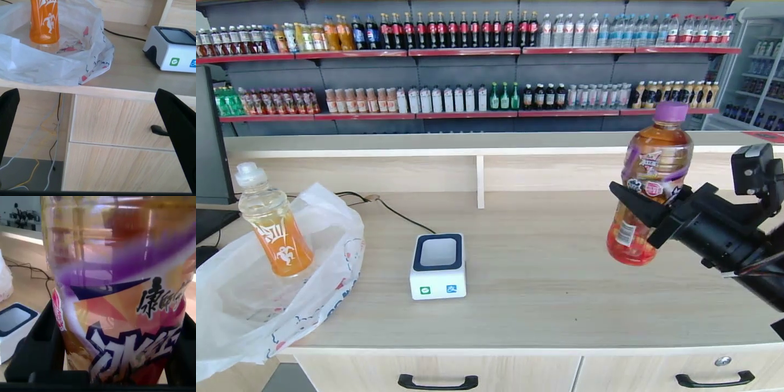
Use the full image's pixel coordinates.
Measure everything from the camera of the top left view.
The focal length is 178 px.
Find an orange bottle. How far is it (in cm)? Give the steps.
Pixel: (44, 22)
Edge pixels: (30, 26), (59, 26)
Size in the image = 59 - 30 = 29 px
Real size ~ 6.1 cm
Distance = focal length * real size / size in the image = 178 * 6.1 / 29 = 37.4 cm
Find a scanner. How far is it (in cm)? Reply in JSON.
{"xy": [177, 48], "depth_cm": 35.2}
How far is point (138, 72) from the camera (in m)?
0.363
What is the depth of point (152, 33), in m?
0.414
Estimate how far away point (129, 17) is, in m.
0.702
